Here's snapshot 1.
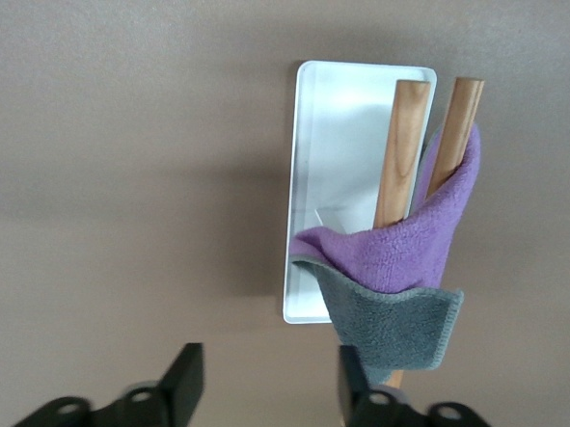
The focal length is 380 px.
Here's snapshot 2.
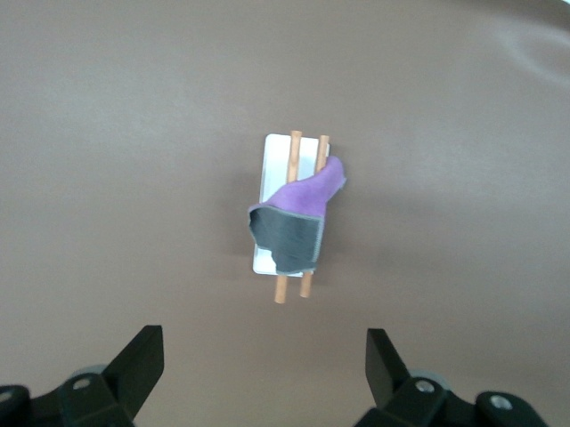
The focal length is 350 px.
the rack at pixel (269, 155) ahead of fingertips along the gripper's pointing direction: 0.43m
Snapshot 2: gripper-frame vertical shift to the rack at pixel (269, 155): 0.13m up
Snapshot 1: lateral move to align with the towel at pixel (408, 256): 0.07m right
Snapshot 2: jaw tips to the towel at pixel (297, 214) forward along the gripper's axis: 0.30m
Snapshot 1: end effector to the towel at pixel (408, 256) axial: 0.04m
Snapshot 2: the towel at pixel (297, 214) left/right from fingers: 0.02m right
